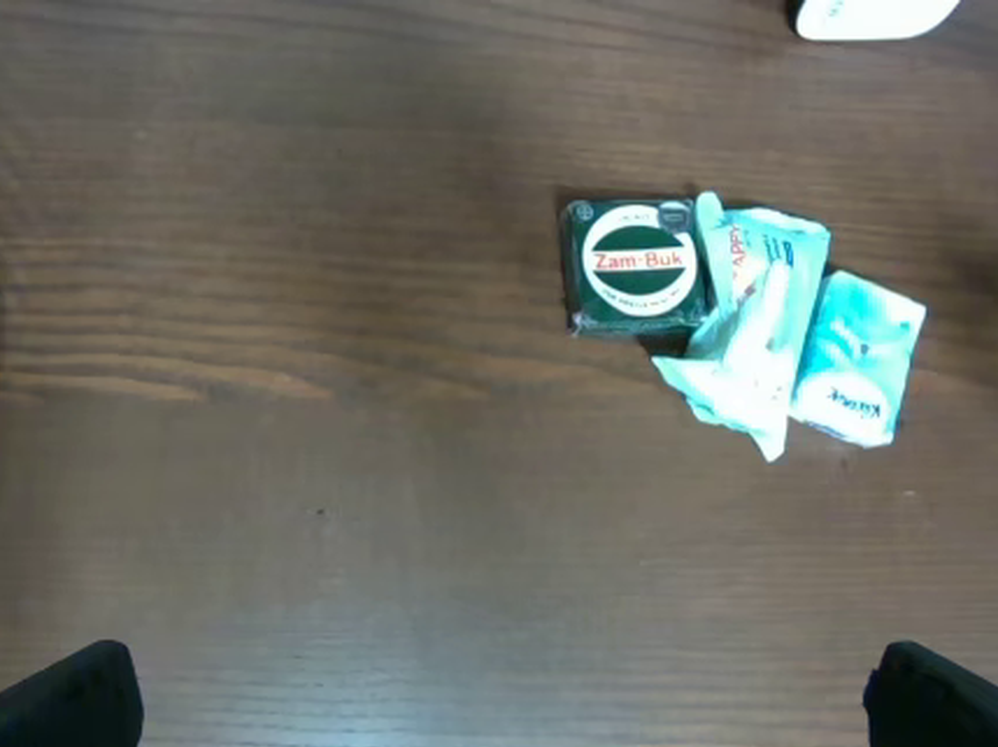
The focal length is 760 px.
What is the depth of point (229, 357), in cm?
36.1
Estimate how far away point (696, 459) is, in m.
0.376
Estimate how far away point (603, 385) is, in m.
0.377
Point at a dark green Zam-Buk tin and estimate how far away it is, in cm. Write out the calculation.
Pixel: (638, 280)
Edges: (566, 267), (701, 267)
Size in pixels = 701 - 566 = 135 px
True size ≈ 6.5 cm
Distance = focal length · true size / size in pixels = 760 · 6.5 / 135 = 36.6 cm
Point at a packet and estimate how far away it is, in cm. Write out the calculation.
Pixel: (866, 329)
Edges: (838, 437), (877, 286)
Size in pixels = √((877 - 838)² + (437 - 286)²) = 156 px
True size ≈ 7.8 cm
Distance = focal length · true size / size in pixels = 760 · 7.8 / 156 = 38.0 cm
